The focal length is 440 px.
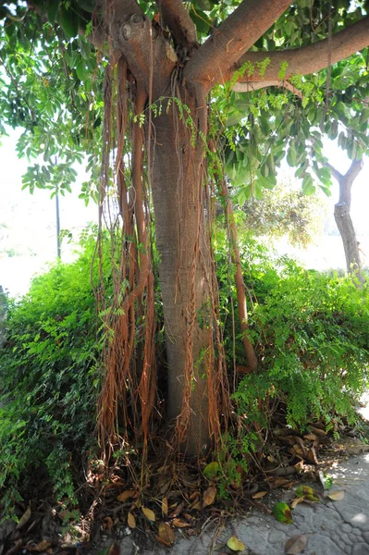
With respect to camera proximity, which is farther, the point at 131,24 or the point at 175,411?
the point at 175,411

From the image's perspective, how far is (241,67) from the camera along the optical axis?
2412mm

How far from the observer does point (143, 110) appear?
232 cm

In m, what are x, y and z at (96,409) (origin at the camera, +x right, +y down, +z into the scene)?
(-0.47, 0.71, 2.37)

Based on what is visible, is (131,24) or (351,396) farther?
(351,396)

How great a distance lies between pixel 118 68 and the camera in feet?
7.59

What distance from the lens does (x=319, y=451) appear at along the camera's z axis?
2.75 m

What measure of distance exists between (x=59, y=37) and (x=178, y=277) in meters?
1.58

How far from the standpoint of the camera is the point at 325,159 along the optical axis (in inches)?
146

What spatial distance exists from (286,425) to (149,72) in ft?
7.39

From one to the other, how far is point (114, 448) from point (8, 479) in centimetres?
57

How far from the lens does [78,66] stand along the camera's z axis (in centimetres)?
304

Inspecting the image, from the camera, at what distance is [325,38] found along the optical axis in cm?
265

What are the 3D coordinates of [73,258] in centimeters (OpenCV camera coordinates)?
(-97, -17, 387)

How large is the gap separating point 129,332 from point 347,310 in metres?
1.30

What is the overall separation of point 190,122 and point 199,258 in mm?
696

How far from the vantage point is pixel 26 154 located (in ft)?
15.2

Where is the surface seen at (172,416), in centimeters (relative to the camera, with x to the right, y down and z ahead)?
(-7, 80, 256)

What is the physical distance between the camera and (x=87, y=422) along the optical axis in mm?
2395

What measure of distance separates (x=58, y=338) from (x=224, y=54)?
1.88 meters
